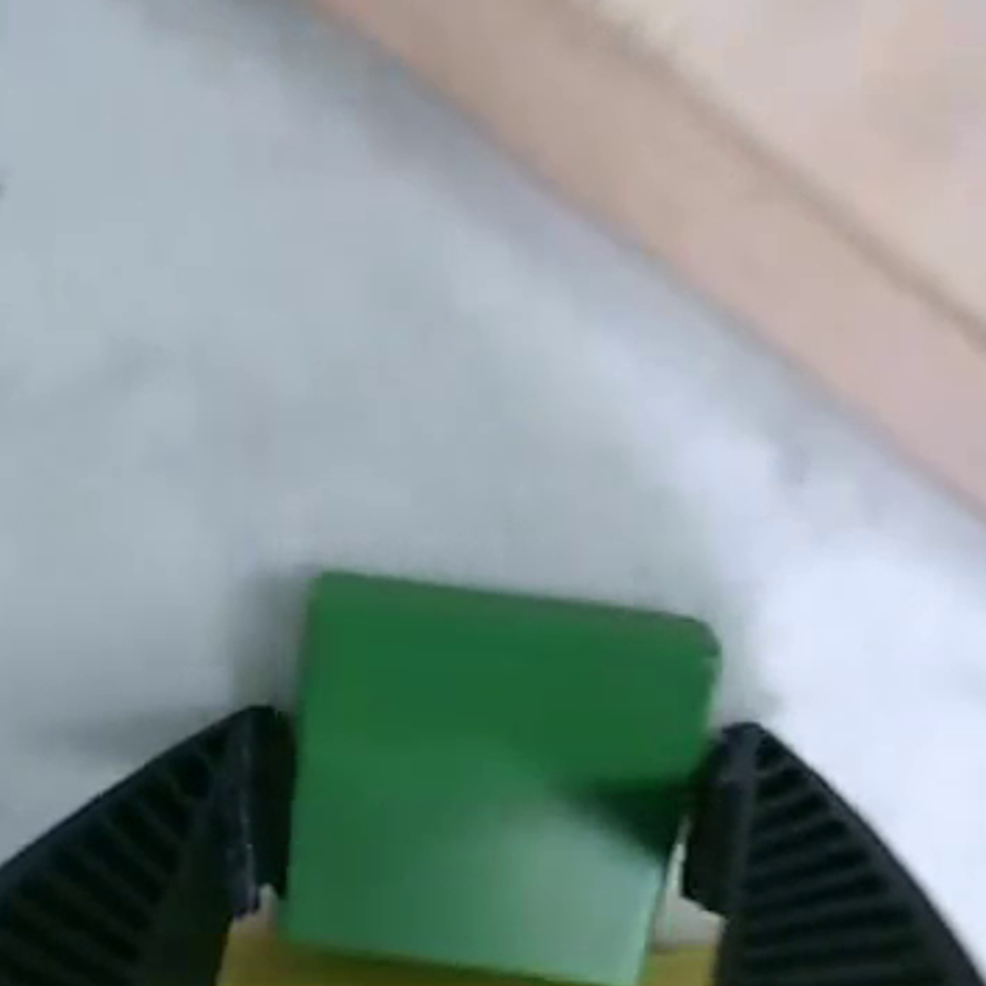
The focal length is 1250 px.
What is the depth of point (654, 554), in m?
0.11
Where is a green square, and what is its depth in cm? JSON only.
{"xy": [498, 745], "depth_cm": 11.1}
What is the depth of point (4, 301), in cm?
10.3
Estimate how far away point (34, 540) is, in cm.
11.1
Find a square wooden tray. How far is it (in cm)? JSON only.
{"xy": [842, 118], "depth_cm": 9.5}
